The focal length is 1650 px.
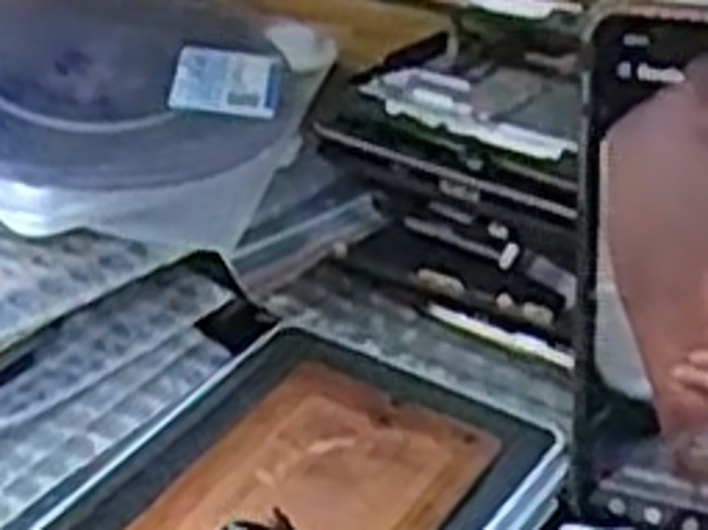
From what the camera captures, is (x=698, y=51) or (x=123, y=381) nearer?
(x=698, y=51)

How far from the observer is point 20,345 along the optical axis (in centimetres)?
45.3

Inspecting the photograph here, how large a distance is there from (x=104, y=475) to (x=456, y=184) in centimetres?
12.8

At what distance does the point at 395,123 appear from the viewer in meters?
0.47

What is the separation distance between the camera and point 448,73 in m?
0.50

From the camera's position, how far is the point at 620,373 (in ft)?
1.43

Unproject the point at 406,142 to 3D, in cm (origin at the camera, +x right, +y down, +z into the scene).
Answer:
(1.5, -3.5, 47.4)

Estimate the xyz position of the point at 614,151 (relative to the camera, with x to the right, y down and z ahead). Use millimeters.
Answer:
(63, -28, 412)

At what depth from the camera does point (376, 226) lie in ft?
1.65

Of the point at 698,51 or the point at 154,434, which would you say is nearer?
the point at 698,51

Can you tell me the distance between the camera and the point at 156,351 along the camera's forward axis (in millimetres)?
483

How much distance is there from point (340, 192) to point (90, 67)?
86mm

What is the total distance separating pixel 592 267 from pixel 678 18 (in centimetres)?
7.2

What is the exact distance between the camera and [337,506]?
1.477 ft

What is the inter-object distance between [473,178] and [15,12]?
0.15 metres

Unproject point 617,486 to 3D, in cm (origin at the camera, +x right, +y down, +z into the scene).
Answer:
(7.0, 5.9, 45.1)

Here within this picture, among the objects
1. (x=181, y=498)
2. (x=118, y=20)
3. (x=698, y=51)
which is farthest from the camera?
(x=118, y=20)

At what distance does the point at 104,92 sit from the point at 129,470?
0.11 meters

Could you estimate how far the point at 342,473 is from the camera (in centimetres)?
46.1

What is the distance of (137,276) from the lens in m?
0.47

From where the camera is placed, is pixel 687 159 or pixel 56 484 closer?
pixel 687 159

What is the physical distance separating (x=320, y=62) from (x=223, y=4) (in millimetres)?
48

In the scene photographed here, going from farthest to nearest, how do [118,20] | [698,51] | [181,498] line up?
[118,20] → [181,498] → [698,51]
